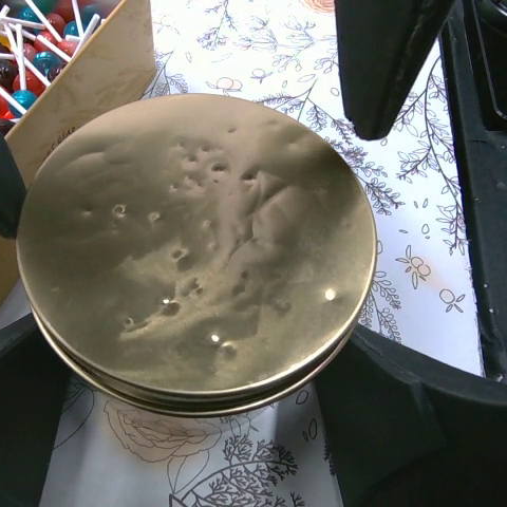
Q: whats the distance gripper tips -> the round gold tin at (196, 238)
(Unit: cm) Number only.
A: 6.3
